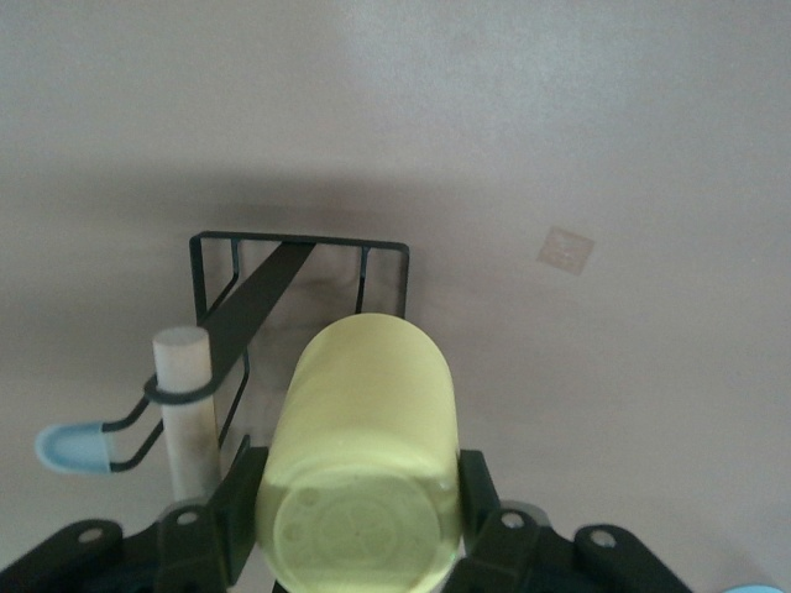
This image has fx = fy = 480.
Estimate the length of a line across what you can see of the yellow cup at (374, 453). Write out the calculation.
Physical size ≈ 5.5 cm
Edge pixels: (270, 453), (457, 453)
Size in pixels = 457 − 270 = 187 px
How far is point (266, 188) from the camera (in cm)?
28.2
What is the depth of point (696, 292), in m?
0.301
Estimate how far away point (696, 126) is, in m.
0.268
